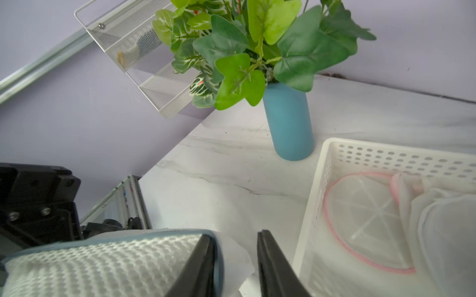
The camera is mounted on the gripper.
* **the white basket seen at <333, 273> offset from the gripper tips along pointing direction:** 100 millimetres
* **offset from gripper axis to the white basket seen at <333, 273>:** 164 millimetres right, 221 millimetres down
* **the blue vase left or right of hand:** Right
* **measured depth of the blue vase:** 313 millimetres
